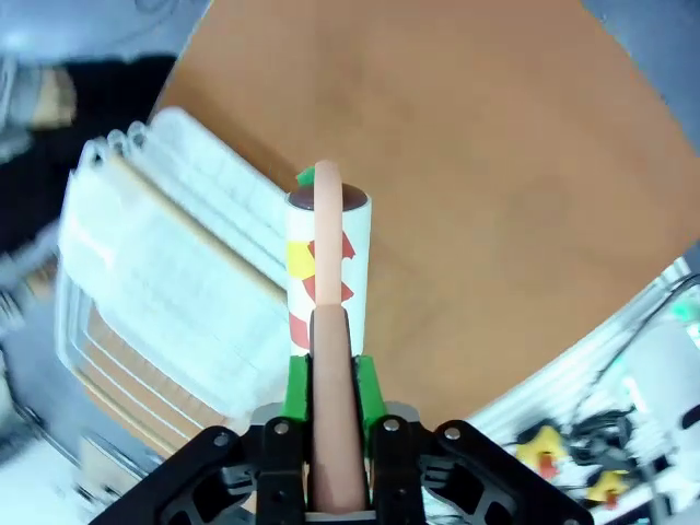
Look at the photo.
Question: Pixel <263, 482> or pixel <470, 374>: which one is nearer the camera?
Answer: pixel <263, 482>

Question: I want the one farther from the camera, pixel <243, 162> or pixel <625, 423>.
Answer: pixel <625, 423>

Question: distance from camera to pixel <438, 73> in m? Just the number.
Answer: 0.341

